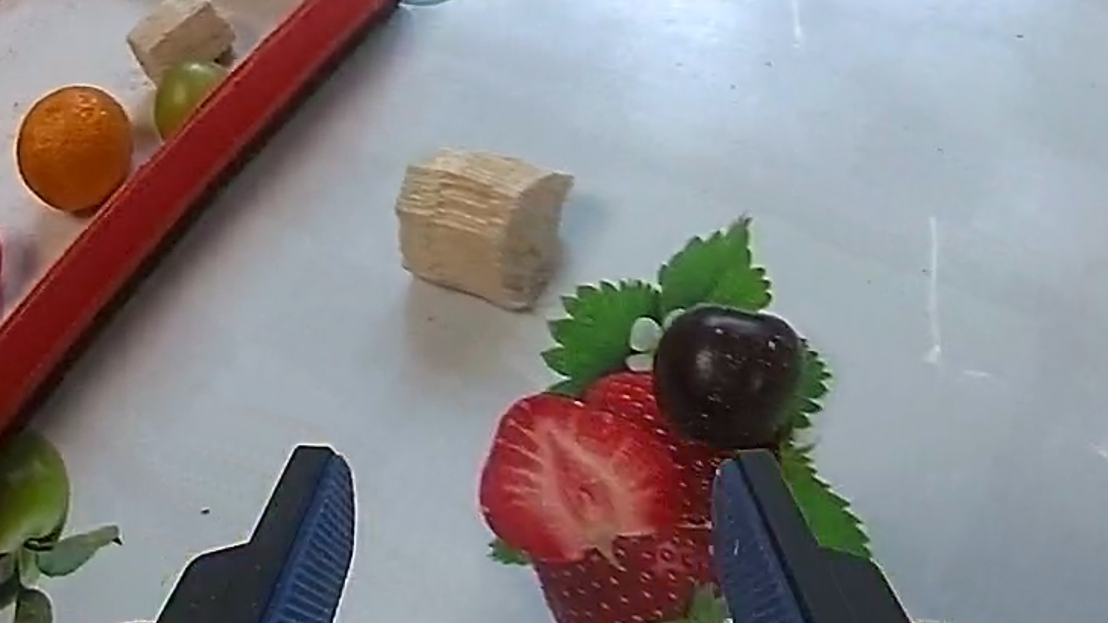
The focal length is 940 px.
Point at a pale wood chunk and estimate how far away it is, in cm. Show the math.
Location: (481, 216)
Edges: (399, 199), (560, 248)
Apparent span = sqrt((560 - 399)^2 + (248 - 199)^2) = 168 px
Actual span: about 3.6 cm
Depth = focal length * actual span / apparent span = 940 * 3.6 / 168 = 20.1 cm
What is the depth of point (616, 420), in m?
0.180
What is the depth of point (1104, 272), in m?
0.175
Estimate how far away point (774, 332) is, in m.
0.161
